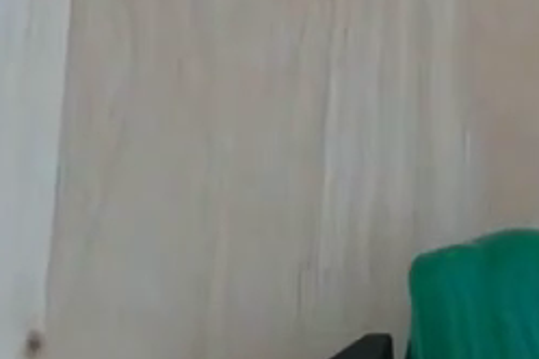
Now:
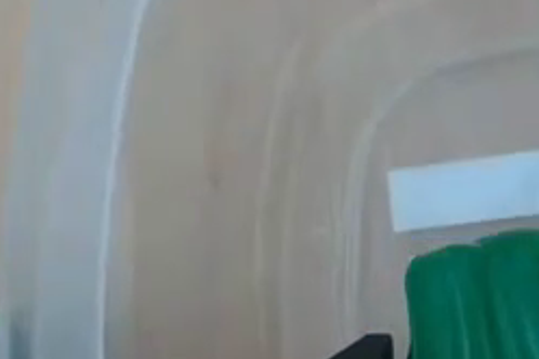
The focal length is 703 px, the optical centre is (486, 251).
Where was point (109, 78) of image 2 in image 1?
out of view
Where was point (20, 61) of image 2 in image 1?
out of view
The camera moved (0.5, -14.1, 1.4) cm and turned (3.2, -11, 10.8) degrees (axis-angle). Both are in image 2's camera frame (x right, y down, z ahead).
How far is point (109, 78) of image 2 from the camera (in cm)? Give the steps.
Match in image 1: out of view, so can't triangulate
Depth ≈ 14.9 cm
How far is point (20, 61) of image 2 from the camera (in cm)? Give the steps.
Match in image 1: out of view, so can't triangulate
Depth ≈ 15.2 cm
